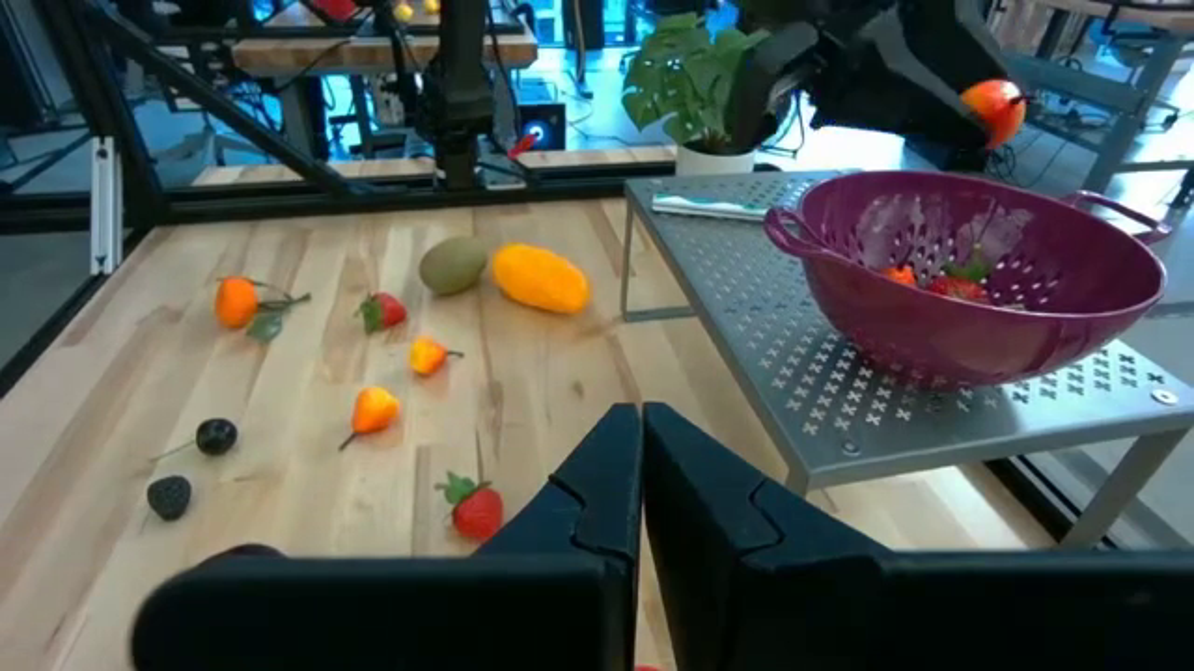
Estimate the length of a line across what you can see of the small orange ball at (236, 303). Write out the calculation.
Actual size ≈ 4.6 cm
Edge pixels: (236, 276), (236, 327)
Size in pixels = 327 - 276 = 51 px
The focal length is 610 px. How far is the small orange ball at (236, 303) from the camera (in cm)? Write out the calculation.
Distance from the camera = focal length * actual size / size in pixels = 610 * 4.6 / 51 = 55.0 cm
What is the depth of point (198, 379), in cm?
49.5
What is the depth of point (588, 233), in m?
0.720
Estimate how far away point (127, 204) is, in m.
0.688
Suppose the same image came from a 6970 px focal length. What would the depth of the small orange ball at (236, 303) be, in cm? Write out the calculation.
Distance from the camera = focal length * actual size / size in pixels = 6970 * 4.6 / 51 = 628.7 cm
